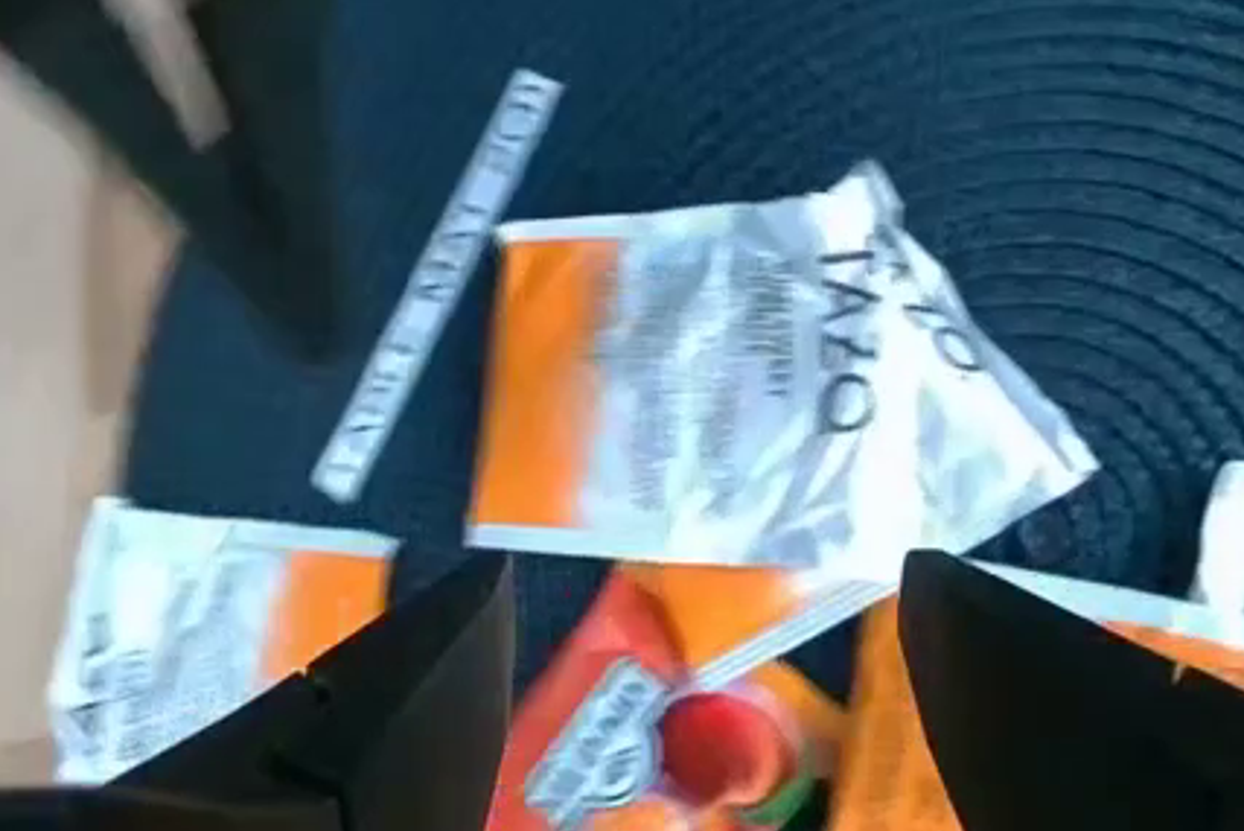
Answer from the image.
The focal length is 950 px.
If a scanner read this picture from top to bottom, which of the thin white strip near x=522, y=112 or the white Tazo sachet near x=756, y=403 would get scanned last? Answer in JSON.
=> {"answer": "the white Tazo sachet"}
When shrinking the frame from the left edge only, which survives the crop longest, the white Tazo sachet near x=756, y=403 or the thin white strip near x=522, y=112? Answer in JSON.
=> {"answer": "the white Tazo sachet"}
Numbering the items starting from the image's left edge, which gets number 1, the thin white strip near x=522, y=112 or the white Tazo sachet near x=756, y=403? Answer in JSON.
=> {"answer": "the thin white strip"}
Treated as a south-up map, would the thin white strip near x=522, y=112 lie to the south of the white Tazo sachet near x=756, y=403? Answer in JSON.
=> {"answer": "yes"}
